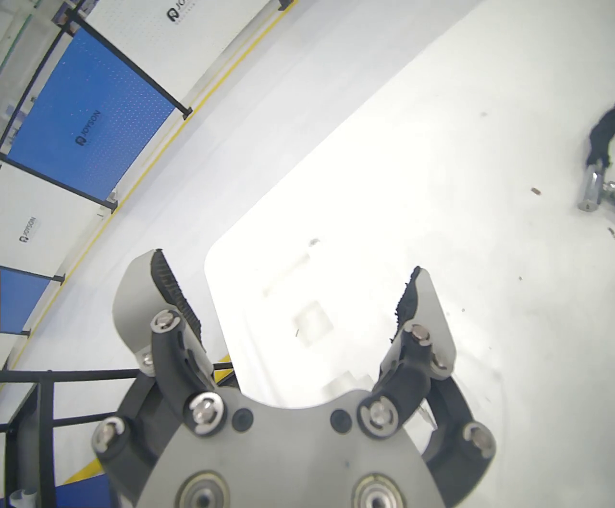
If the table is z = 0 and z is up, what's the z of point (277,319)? 38 mm.
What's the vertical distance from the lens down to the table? 308 mm.
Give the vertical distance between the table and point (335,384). 37 mm.
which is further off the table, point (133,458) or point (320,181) Point (133,458).
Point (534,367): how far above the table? 0 mm.
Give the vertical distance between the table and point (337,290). 36 mm.
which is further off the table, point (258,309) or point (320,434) Point (320,434).
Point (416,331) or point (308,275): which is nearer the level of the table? Point (308,275).
